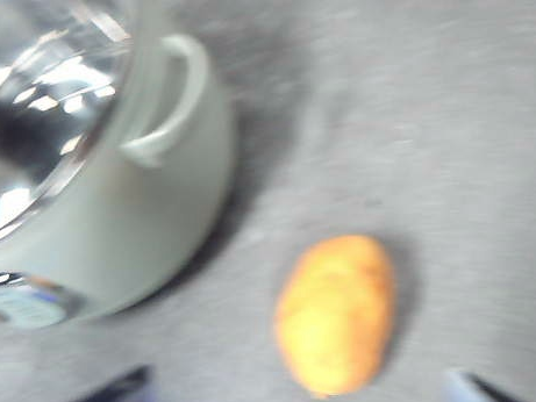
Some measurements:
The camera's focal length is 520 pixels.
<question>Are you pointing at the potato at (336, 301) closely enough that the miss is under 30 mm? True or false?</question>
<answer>False.</answer>
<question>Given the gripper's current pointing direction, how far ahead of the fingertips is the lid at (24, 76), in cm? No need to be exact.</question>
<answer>The lid at (24, 76) is 31 cm ahead.</answer>
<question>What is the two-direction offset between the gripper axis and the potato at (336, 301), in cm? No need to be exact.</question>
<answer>Shift 2 cm to the right and 4 cm down.</answer>
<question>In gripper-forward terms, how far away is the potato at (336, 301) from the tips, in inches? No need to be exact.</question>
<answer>Estimated 6 in.</answer>
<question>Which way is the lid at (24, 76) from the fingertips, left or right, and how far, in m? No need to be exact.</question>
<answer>Just about 0.20 m to the left.</answer>
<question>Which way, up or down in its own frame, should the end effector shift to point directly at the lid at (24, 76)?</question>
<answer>For pointing at the lid at (24, 76), the required vertical shift in the tool frame is up.</answer>
